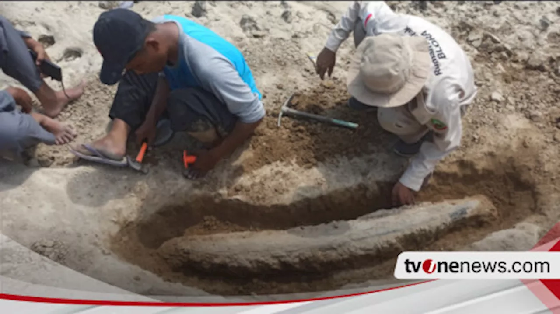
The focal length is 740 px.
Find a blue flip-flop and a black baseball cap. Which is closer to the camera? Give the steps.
Blue flip-flop: at (99, 156), depth ≈ 300.8 cm
Black baseball cap: at (118, 41), depth ≈ 263.4 cm
Depths: 263.4 < 300.8
Closer: black baseball cap
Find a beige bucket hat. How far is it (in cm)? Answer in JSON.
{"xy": [389, 69], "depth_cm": 258.9}
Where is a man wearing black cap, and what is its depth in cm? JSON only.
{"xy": [173, 86], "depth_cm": 304.8}
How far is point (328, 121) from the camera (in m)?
3.266
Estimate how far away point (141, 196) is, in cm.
305.3
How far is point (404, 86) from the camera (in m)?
2.678
